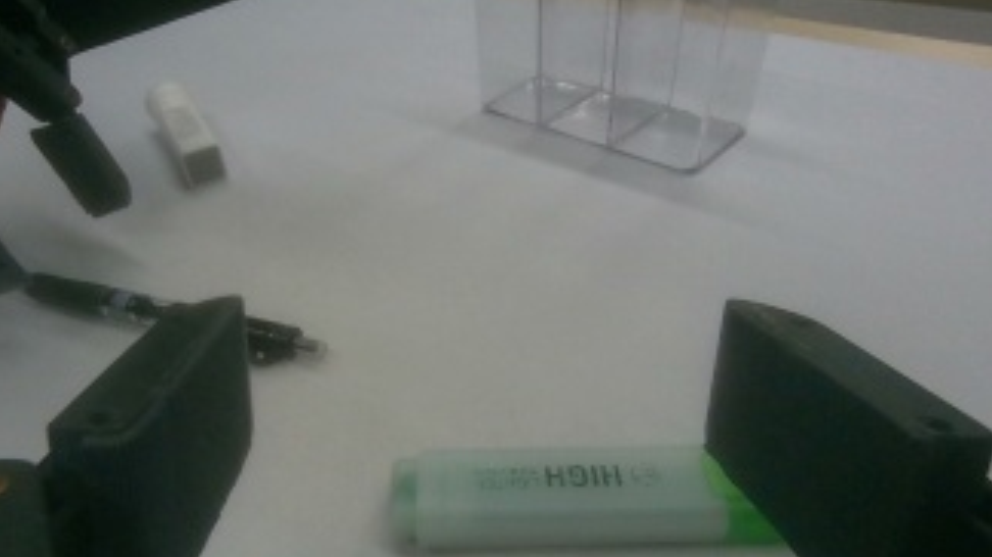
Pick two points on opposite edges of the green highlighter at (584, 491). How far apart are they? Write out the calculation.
Real span ≈ 2.3 cm
Edge pixels: (584, 452), (586, 546)
Span in the image = √((586 − 584)² + (546 − 452)²) = 94 px
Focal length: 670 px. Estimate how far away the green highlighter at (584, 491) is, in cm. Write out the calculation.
Distance = focal length × real span / span in the image = 670 × 2.3 / 94 = 16.4 cm
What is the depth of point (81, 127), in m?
0.265
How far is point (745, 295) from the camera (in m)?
0.234
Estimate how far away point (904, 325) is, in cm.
21.6
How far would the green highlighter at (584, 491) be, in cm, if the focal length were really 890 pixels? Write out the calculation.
Distance = focal length × real span / span in the image = 890 × 2.3 / 94 = 21.8 cm
